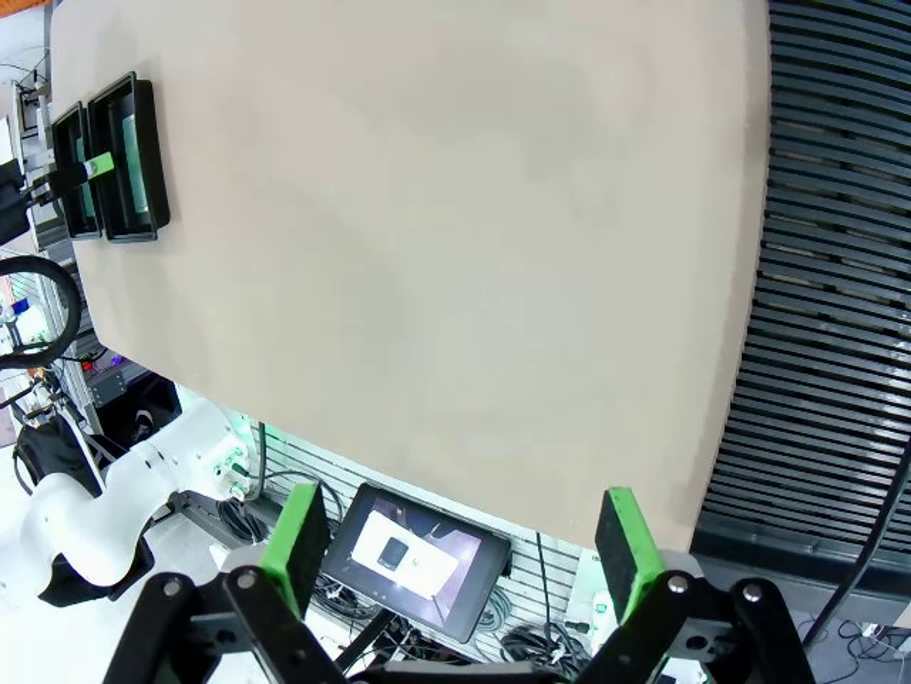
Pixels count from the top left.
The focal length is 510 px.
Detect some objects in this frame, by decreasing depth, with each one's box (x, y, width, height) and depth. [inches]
1. black tablet: [322, 484, 188, 159]; 25.2 in
2. black plastic tray: [51, 103, 51, 136]; 21.6 in
3. black plastic tray: [88, 73, 81, 168]; 20.7 in

